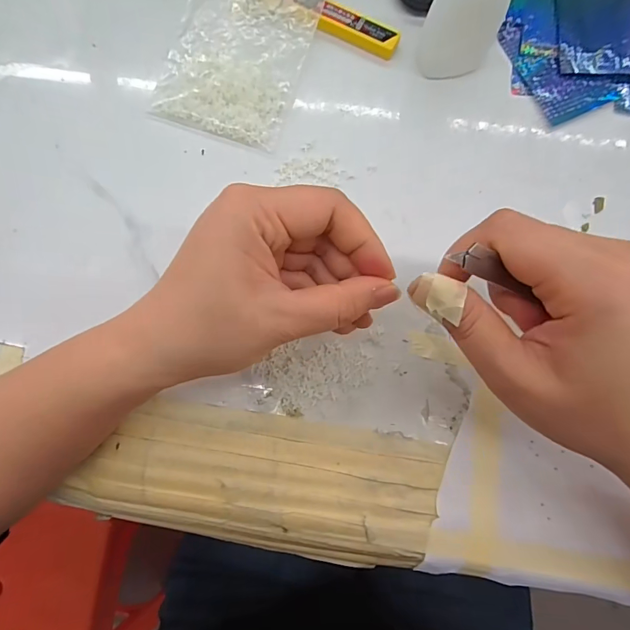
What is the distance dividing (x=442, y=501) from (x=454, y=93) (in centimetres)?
25.7

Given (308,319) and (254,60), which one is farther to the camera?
(254,60)

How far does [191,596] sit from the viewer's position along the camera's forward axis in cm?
37.7

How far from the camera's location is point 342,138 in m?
0.270

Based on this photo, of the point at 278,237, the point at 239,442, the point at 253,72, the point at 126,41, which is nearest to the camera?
the point at 278,237

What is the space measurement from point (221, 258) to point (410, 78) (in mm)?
206

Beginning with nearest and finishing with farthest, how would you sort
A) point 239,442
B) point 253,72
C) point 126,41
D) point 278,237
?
1. point 278,237
2. point 239,442
3. point 253,72
4. point 126,41

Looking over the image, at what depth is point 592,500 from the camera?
0.737 ft

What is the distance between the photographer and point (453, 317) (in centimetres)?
16.8

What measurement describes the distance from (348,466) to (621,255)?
154 mm

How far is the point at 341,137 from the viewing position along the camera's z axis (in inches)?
10.64

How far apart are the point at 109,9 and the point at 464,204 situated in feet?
1.583

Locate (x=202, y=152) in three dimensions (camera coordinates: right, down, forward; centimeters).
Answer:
(-7.5, -10.6, 26.5)

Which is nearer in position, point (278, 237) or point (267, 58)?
point (278, 237)

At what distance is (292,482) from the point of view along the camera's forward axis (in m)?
0.217

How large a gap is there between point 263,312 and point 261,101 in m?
0.172

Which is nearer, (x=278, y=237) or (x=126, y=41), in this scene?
(x=278, y=237)

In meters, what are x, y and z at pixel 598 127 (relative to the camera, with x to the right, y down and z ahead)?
(0.180, -0.119, 0.280)

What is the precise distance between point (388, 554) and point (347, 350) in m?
0.116

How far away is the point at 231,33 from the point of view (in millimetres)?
267

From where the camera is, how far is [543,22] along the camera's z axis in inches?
11.42

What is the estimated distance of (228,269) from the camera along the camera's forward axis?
158 mm

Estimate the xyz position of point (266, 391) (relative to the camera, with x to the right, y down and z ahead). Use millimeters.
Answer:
(-30, 46, 233)
